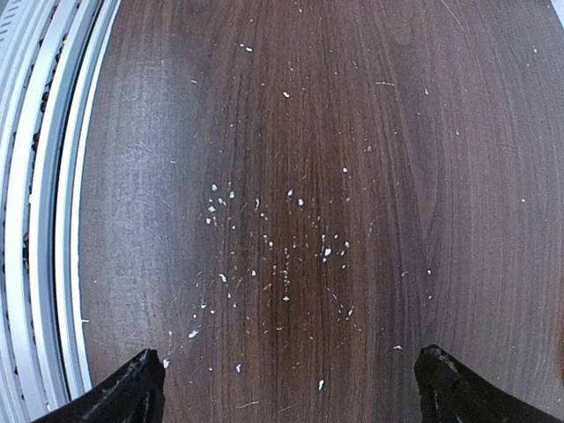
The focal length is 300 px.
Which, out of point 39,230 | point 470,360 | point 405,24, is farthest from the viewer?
point 405,24

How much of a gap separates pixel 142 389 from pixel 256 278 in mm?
129

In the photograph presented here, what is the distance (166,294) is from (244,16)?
232 mm

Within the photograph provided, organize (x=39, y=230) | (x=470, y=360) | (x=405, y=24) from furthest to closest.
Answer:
(x=405, y=24), (x=470, y=360), (x=39, y=230)

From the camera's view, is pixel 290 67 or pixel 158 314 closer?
pixel 158 314

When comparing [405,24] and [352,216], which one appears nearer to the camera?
[352,216]

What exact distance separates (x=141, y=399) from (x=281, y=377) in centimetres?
14.3

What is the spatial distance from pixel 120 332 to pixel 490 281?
0.32 meters

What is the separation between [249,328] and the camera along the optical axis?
198 millimetres

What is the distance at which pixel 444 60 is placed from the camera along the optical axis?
0.816 feet

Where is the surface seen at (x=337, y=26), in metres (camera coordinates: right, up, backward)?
(0.046, 0.164, -0.232)

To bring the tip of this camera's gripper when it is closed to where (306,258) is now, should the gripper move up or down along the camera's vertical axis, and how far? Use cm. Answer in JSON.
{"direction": "up", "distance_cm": 2.0}

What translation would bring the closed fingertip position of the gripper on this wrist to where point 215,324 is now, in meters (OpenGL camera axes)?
(-0.051, -0.026, -0.102)

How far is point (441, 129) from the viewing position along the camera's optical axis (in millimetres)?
238

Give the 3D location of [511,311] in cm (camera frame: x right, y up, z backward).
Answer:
(23.4, -10.6, -23.7)

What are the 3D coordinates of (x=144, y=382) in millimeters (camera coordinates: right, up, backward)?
(-46, -56, -78)

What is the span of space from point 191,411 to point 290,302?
11.7 centimetres

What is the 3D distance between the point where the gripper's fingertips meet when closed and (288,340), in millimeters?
116

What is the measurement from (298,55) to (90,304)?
0.25m

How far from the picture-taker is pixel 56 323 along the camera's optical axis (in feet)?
0.58

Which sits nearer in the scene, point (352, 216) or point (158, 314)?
point (158, 314)

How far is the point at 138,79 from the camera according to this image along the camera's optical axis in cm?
20.1

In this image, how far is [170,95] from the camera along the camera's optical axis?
20.4 centimetres

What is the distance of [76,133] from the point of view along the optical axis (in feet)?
0.62

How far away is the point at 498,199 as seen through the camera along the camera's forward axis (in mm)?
243

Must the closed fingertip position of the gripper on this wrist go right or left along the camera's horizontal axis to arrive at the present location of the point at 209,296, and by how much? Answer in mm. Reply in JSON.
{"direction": "left", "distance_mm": 55}

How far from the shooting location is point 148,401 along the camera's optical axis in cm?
7.9
